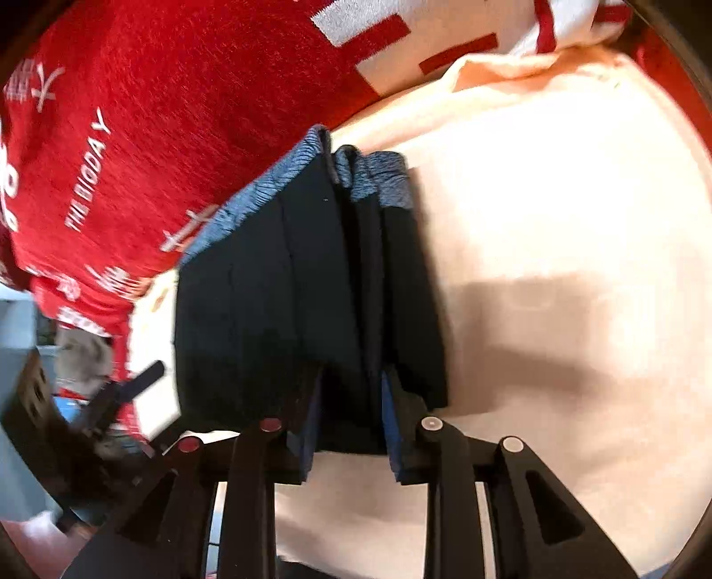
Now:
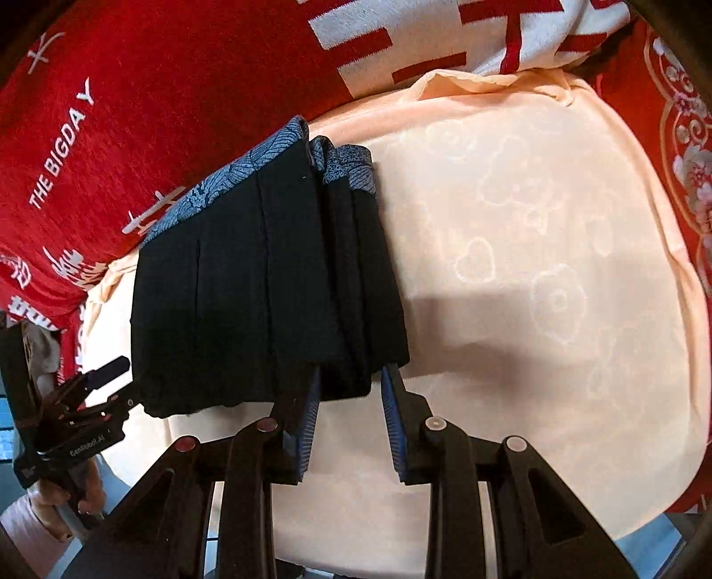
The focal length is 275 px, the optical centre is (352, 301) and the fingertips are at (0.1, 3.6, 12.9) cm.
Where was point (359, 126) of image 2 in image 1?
[392, 127]
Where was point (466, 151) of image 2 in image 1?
[511, 146]
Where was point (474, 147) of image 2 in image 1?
[520, 141]
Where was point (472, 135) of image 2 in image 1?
[516, 128]
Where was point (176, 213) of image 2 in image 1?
[207, 236]
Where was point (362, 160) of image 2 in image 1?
[396, 168]
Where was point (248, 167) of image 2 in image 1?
[270, 187]
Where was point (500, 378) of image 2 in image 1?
[551, 390]
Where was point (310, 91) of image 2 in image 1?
[331, 93]
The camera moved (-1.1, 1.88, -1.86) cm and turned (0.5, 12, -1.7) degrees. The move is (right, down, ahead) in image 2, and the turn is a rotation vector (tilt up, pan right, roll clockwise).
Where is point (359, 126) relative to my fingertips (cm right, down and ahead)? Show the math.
Same point in image 1: (392, 127)
Lens distortion: too large to triangulate
Depth by eye ~ 22.0 cm
Right of the camera ~ 0.7 cm
Down from the camera ~ -16.5 cm
From the fingertips = (right, down, depth) - fingertips = (0.7, -16.5, 22.0) - (0.1, 3.6, 12.9) = (0.6, -20.1, 9.1) cm
Would the fingertips close on that exact spot? no
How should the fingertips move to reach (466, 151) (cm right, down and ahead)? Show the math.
Same point in image 1: (511, 146)
Lens distortion: too large to triangulate
Depth by eye ~ 18.8 cm
Right of the camera ~ 9.4 cm
Down from the camera ~ -12.4 cm
From the fingertips = (right, down, depth) - fingertips = (9.4, -12.4, 18.8) - (0.1, 3.6, 12.9) = (9.3, -16.0, 5.9) cm
Would the fingertips close on that exact spot? no
